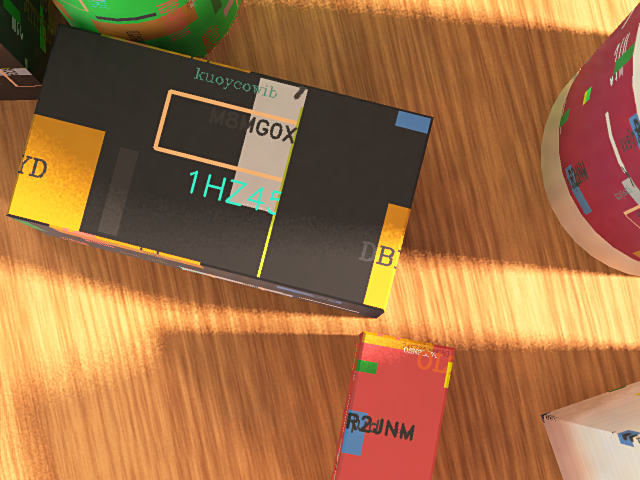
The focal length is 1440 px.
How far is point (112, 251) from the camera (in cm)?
52.0
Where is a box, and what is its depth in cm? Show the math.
Position in the image: (220, 171)
Endpoints: (31, 123), (408, 218)
Apparent span = √((408 - 31)² + (218 - 123)²) = 389 px
Actual span ≈ 12.2 cm
Distance from the camera = focal length · actual span / apparent span = 1440 · 12.2 / 389 = 45.2 cm
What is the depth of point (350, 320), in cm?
52.2
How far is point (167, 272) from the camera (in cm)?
52.3
